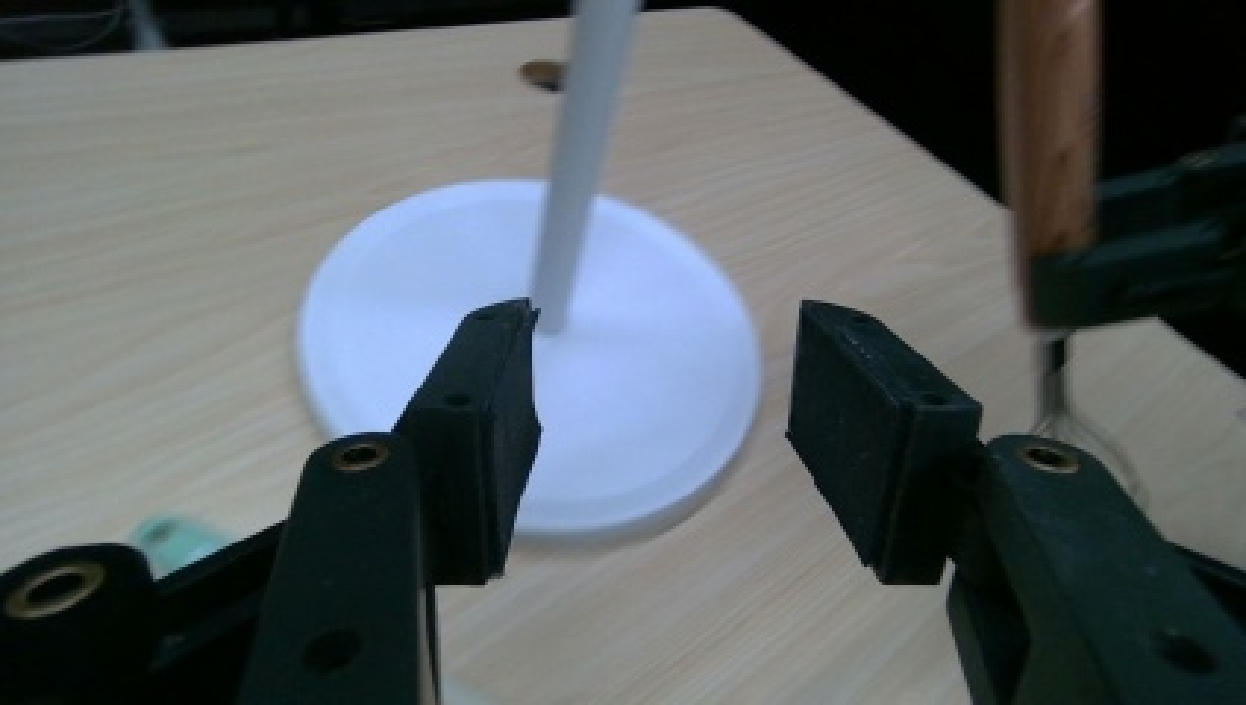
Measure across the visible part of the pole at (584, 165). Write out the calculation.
Physical size ≈ 1.8 cm
Edge pixels: (552, 160), (602, 168)
Apparent size = √((602 - 552)² + (168 - 160)²) = 51 px
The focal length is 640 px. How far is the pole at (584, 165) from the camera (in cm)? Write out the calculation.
Distance from the camera = focal length × physical size / apparent size = 640 × 1.8 / 51 = 22.6 cm
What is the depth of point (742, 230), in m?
0.395
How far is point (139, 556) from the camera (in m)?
0.063
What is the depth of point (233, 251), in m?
0.299
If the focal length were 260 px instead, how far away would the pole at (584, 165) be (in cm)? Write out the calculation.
Distance from the camera = focal length × physical size / apparent size = 260 × 1.8 / 51 = 9.2 cm
